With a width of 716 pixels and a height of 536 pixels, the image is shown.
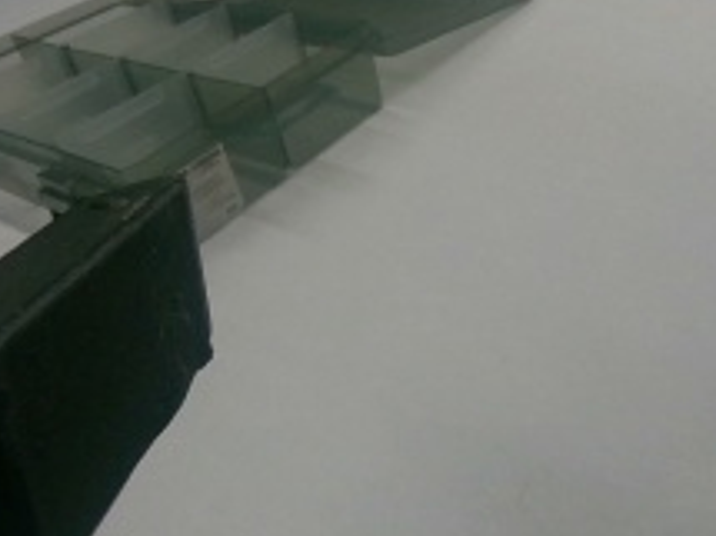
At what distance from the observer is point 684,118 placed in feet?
0.909

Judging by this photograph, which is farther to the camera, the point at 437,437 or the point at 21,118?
the point at 21,118

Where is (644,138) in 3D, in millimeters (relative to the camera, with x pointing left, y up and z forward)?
(-115, 52, 273)

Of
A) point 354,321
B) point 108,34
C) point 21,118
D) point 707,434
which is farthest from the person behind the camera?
point 108,34

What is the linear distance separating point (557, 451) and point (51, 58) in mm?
316

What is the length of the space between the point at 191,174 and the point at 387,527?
0.151 metres

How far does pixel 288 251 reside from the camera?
10.73 inches

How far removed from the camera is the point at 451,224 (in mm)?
261

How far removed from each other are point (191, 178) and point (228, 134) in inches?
0.85

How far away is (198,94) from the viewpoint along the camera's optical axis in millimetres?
320

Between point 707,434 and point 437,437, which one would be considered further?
point 437,437

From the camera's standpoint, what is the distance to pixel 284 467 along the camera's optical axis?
0.651 ft

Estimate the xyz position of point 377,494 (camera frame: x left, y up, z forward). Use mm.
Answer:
(-6, -56, 185)

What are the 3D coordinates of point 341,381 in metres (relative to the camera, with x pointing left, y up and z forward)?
(0.004, -0.032, 0.216)

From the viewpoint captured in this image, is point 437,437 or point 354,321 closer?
point 437,437

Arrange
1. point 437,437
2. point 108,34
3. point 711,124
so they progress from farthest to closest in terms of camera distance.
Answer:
point 108,34 → point 711,124 → point 437,437

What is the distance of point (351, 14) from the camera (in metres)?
0.437

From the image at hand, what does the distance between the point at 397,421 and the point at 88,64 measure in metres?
0.260

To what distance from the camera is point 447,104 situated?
330 millimetres

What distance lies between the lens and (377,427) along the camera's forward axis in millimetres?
200

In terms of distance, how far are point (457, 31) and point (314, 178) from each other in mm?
149

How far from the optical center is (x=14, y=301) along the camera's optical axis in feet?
0.230

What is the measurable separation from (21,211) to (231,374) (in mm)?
161
